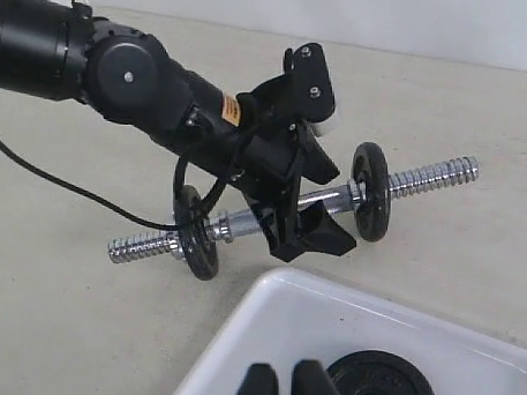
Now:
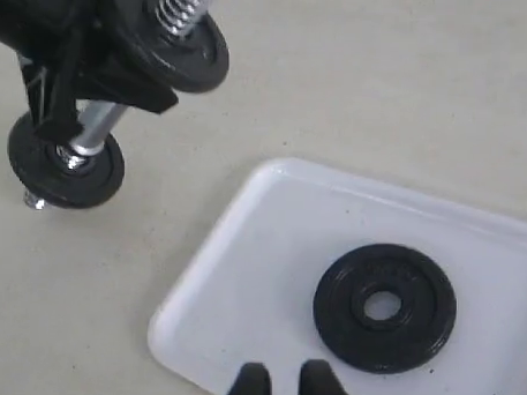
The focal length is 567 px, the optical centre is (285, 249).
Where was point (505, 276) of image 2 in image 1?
[478, 386]
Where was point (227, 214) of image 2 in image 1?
[233, 317]
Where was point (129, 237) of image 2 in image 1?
[141, 334]
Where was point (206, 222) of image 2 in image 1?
[214, 323]
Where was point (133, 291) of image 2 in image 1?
[143, 385]
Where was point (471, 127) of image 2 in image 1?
[446, 253]
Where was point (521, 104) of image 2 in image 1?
[489, 237]
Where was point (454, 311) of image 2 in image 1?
out of view
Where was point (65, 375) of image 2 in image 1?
out of view
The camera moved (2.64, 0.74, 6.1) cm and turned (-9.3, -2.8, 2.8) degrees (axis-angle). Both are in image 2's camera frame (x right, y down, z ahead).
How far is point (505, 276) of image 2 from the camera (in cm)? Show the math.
In image 1: (478, 386)
Lens distortion: small
With the camera's turn undone = (478, 386) rotated by (9.3, 2.8, -2.8) degrees = (509, 283)
Shift in y = 283 - 276 = 7 px, too small to triangulate
Depth by eye ≈ 37.3 cm
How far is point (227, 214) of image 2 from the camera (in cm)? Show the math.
In image 1: (233, 317)
Lens distortion: small
With the camera's turn undone = (233, 317) rotated by (9.3, 2.8, -2.8) degrees = (262, 226)
Shift in x = 262 - 227 = 35 px
Pixels from centre = 262 - 285 = -23 px
Depth = (focal length · move right - pixels from centre · move ahead) / shift = (567 · 2.64 - (-23) · 6.1) / 35 = (1496.88 - (-140.3)) / 35 = 1637.18 / 35 = 46.8 cm
